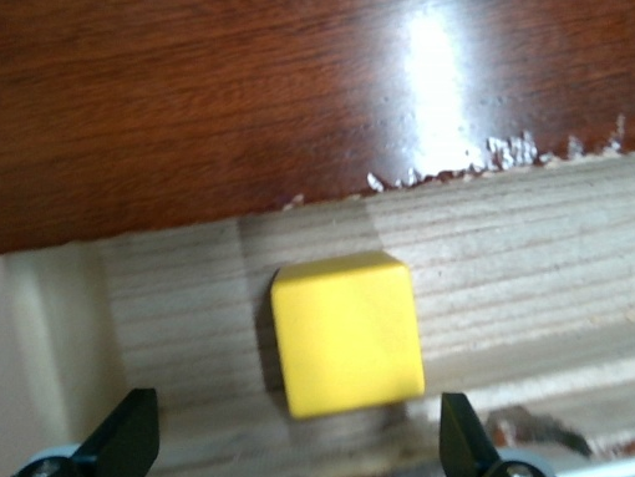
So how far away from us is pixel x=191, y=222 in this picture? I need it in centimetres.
Close to 13 centimetres.

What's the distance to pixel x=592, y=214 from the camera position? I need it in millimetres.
I'd estimate 215 millimetres.

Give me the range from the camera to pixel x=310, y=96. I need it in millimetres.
Roughly 125 millimetres.

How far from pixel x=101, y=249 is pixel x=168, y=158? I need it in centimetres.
Roughly 10 centimetres.

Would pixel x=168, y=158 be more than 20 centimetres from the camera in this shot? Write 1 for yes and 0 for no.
0

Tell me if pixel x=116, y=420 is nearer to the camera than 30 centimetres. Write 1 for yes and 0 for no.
1

